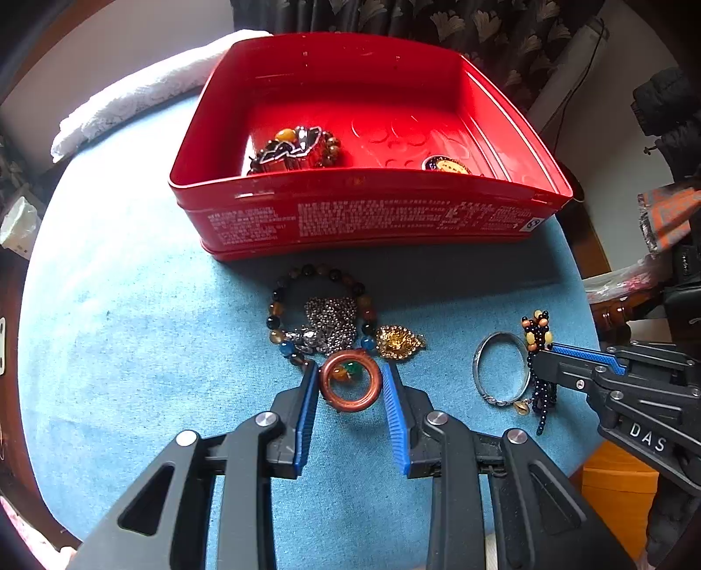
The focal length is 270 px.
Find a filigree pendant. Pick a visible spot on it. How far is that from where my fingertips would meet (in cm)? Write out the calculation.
Where the fingertips would meet: at (349, 368), depth ≈ 13.1 cm
Filigree pendant: at (398, 343), depth ≈ 14.5 cm
Forward = object depth - fingertip depth = 14.5 - 13.1 = 1.4 cm
Right of the fingertips ≈ 2.7 cm
Down from the fingertips ≈ -1.0 cm
Total distance = √(forward² + right² + down²) = √(1.4² + 2.7² + (-1.0)²) = 3.2 cm
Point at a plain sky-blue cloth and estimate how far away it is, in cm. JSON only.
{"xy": [132, 333], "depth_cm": 13.0}
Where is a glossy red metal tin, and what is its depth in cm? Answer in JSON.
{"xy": [364, 215], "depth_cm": 13.3}
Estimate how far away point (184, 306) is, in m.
0.14
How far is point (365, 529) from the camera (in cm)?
11.1
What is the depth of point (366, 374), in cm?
14.0
